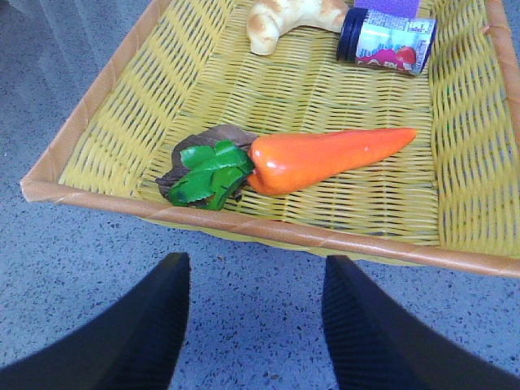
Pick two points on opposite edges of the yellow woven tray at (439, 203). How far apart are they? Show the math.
Physical size ≈ 27.5 cm
Edge pixels: (83, 98), (514, 139)
Size in the image = √((514 - 83)² + (139 - 98)²) = 433 px
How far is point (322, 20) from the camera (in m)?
0.41
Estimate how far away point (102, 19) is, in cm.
45.0
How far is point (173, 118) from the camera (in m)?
0.34
